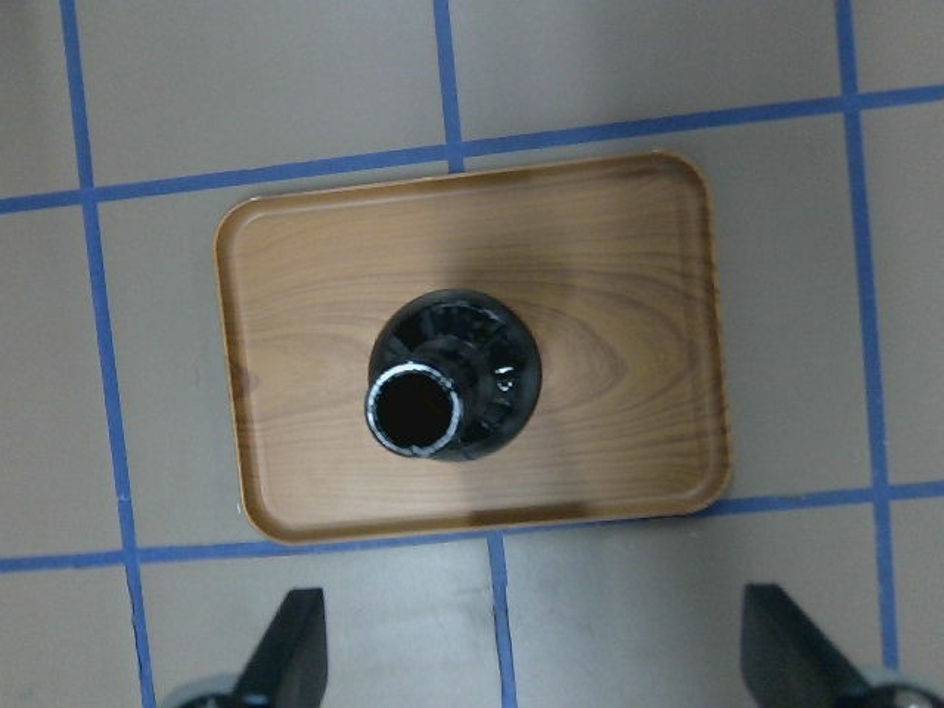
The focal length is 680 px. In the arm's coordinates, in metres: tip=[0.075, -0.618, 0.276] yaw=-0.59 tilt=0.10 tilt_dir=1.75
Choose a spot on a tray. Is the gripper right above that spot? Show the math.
Tray: pixel (598, 250)
Spot straight below the gripper: (525, 431)
Offset right in the picture ≈ 0.046 m
Offset up in the picture ≈ 0.114 m
Picture right, in the arm's axes = (cos(yaw), sin(yaw)) = (cos(-0.59), sin(-0.59)) = (0.831, -0.556)
Picture up, in the arm's axes = (-sin(yaw), cos(yaw)) = (0.556, 0.831)
Move = offset right × picture right + offset up × picture up = 0.046 × (0.831, -0.556) + 0.114 × (0.556, 0.831) = (0.102, 0.069) m
New position = tip + move = (0.075, -0.618) + (0.102, 0.069) = (0.177, -0.549) m
Length of the move = √(0.102² + 0.069²) = 0.123 m
Lined up (within 0.02 m)? 0.123 ≥ 0.02, so no
